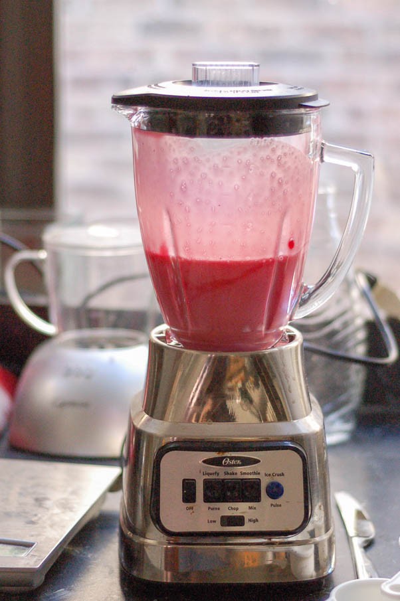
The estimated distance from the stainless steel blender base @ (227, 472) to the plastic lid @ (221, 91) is 268 millimetres.
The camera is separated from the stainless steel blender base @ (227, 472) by 918 millimetres.
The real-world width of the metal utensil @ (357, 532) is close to 22 millimetres.
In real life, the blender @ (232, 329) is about 370 millimetres long.
